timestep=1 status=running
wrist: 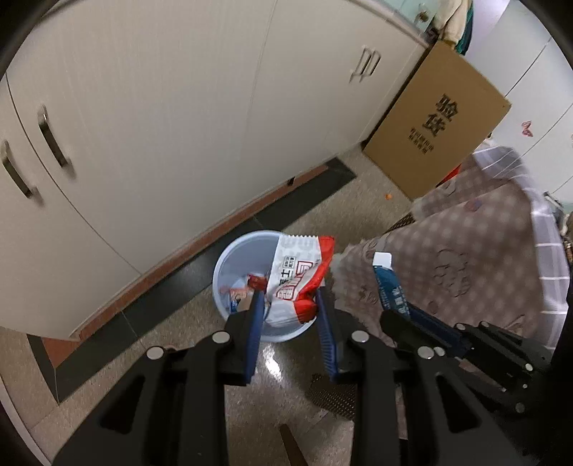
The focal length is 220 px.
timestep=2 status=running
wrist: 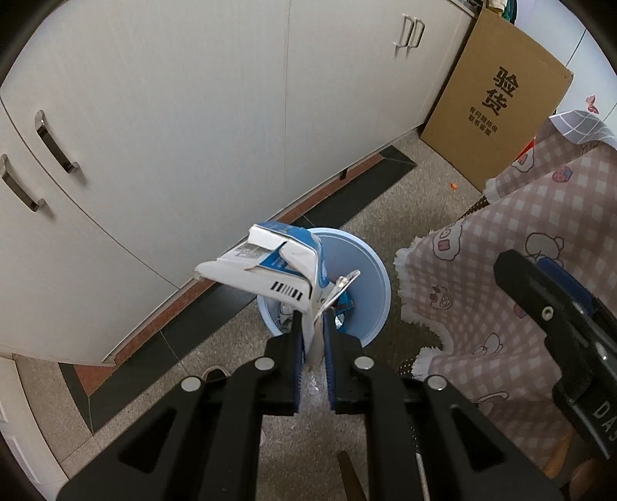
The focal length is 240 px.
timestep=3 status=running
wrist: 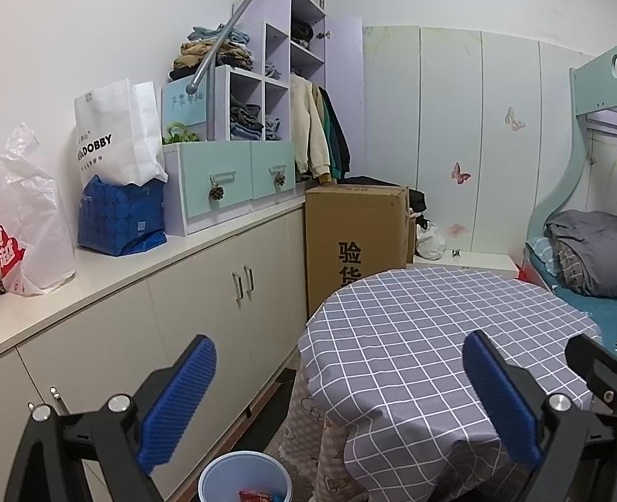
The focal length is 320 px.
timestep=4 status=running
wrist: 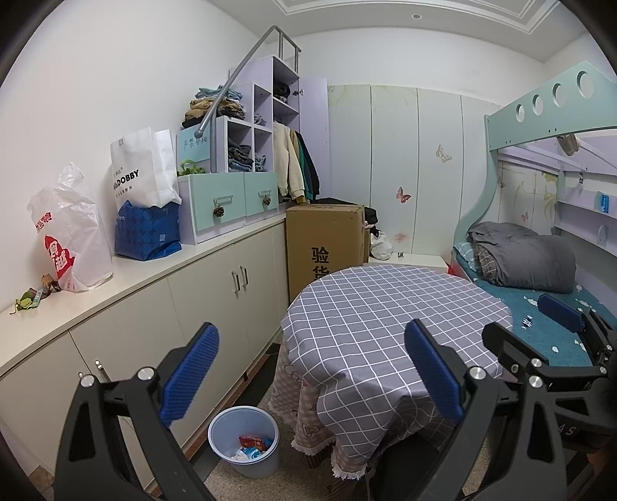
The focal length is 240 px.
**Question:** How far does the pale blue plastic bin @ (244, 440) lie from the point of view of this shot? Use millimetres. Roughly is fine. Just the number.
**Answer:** 724

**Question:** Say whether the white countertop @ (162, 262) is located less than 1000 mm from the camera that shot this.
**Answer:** Yep.

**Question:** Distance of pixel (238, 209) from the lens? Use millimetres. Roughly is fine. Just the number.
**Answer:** 1152

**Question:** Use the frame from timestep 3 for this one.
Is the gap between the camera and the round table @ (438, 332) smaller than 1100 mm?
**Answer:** Yep.

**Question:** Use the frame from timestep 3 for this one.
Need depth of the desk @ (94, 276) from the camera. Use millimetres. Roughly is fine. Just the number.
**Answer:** 646

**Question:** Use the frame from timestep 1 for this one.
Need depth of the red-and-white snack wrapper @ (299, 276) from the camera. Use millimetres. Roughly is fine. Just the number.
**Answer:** 133

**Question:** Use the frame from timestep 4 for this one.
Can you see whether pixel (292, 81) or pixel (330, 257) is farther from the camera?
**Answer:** pixel (292, 81)

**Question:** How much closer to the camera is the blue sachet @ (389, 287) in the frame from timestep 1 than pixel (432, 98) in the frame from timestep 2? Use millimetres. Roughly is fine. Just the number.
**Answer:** 668

